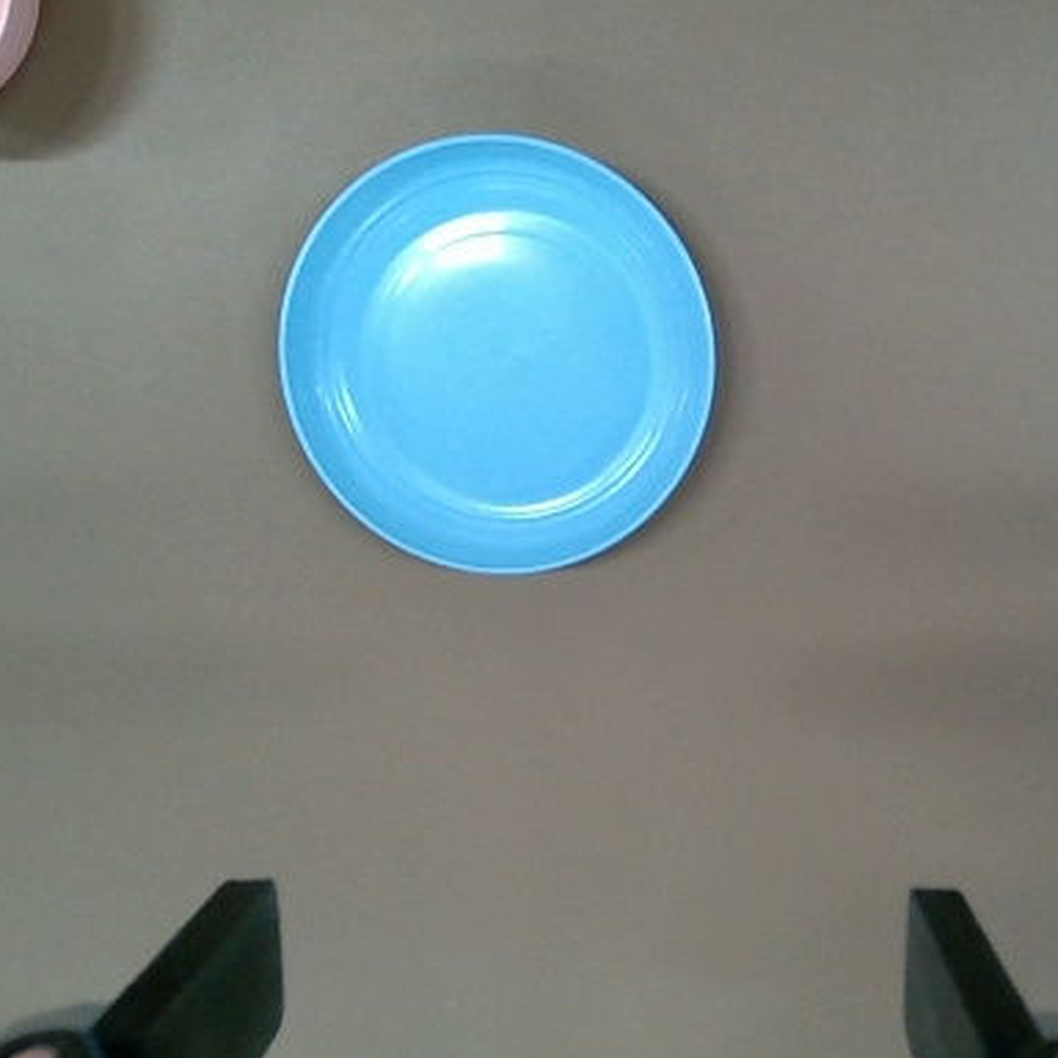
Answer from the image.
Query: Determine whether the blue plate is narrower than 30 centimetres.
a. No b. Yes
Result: b
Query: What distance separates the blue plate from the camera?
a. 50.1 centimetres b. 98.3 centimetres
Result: a
